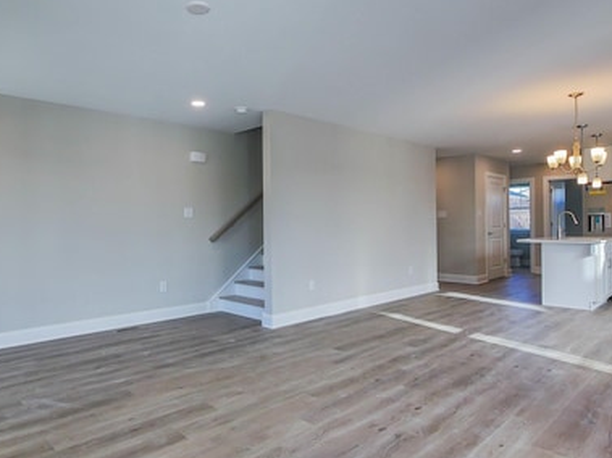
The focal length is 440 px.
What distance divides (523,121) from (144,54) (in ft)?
15.5

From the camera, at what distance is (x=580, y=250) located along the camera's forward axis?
5984 mm

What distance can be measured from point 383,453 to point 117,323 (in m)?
3.51

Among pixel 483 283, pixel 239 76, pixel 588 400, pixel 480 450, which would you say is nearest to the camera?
pixel 480 450

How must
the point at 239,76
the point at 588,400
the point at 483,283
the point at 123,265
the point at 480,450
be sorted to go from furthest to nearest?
the point at 483,283, the point at 123,265, the point at 239,76, the point at 588,400, the point at 480,450

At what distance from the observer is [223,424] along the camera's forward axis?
98.5 inches

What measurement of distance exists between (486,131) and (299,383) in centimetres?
479

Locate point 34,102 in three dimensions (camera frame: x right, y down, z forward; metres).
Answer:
(-2.69, -1.26, 4.13)

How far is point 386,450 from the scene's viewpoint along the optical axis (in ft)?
7.46

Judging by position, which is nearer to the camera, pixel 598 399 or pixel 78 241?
pixel 598 399

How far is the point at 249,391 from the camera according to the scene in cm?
301

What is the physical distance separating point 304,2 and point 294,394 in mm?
2459

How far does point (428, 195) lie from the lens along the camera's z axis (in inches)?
295

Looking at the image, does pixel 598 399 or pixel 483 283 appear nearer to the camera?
pixel 598 399

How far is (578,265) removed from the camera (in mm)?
5984

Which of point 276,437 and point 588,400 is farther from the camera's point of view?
point 588,400

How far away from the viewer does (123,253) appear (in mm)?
4794

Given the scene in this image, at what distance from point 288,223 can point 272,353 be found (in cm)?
166

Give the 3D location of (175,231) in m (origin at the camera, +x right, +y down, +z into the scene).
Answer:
(-1.63, 0.03, 5.30)

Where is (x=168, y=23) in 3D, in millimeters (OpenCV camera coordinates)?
(-876, -1301, 2733)

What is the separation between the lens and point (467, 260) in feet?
28.0

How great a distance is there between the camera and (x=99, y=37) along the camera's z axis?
2.87 metres

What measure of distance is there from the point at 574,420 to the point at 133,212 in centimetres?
433
